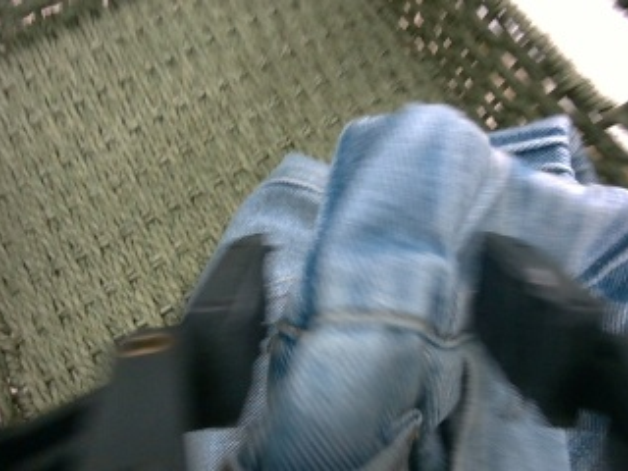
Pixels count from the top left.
In this picture, how far from the camera is the surface at (220, 324), in inches? A rough figure will do. Just the number. 3
please estimate depth for the surface at (605, 116)
(Unit: inches) A rough figure will do. Just the number. 6
The surface at (458, 46) is how far from the camera, in inches? A rough figure will do. Just the number. 8
What is the true 3D distance from the surface at (605, 116) to the surface at (222, 67), in inches? A rough figure will do. Just the number. 7
How big is the depth gap between the surface at (2, 55) and the surface at (548, 305), in inches? A rough figure will do. Just the number. 7
What's the distance to the surface at (222, 67) from the camera position, in inches? A rough figure will do. Just the number. 9
Give the 3D distance separating the surface at (2, 55) and the surface at (220, 324). (Unit: inches) A rough figure will do. Just the number. 10
How far back from the lens is the surface at (10, 140), in inches? A rough figure will do. Just the number. 9
